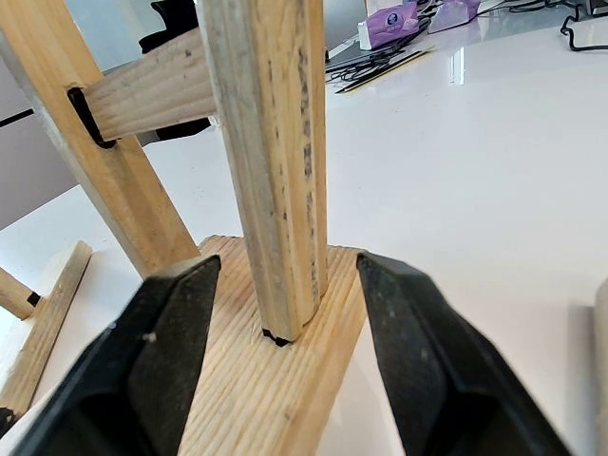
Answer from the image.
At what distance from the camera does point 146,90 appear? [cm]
11.3 cm.
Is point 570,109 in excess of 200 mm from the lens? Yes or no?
Yes.
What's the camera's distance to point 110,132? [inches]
5.5 in.
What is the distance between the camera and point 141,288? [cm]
7.3 cm.
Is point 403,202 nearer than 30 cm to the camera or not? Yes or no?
Yes.
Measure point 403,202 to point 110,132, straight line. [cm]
19.0 cm.
